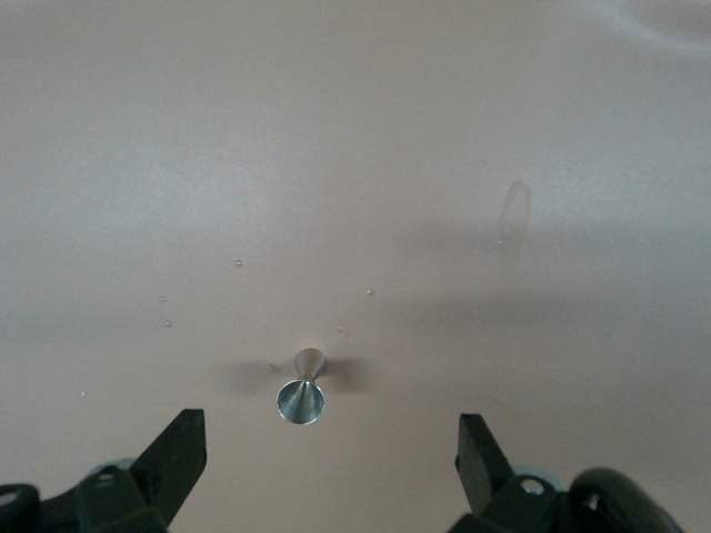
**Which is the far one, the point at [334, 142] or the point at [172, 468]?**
the point at [334, 142]

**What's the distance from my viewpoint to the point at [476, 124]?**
approximately 51.4 cm

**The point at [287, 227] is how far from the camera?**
approximately 52.4 cm

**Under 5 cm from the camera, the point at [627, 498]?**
no

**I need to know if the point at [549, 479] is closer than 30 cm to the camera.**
no

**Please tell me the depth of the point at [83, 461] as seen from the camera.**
approximately 56.0 cm

